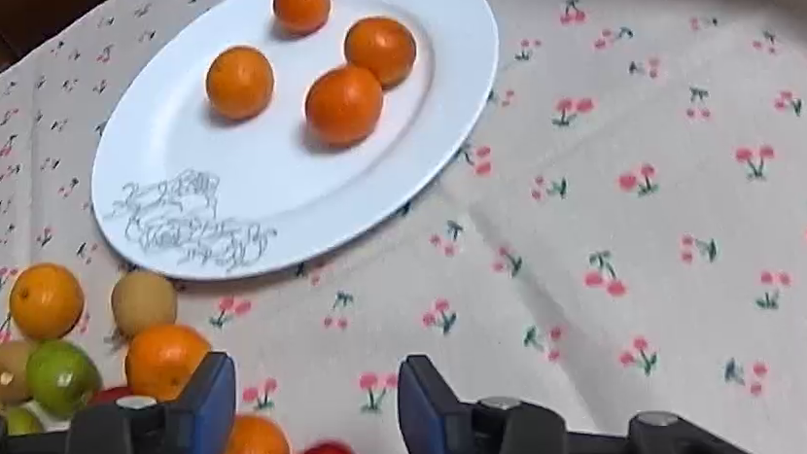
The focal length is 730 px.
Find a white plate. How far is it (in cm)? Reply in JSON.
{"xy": [198, 193], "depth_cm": 32.4}
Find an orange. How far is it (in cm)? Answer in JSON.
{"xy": [344, 102], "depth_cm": 28.9}
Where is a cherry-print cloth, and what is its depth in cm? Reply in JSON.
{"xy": [765, 181], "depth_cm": 21.1}
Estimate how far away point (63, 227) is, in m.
0.361
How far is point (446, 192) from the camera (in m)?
0.270
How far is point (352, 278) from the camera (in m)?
0.259
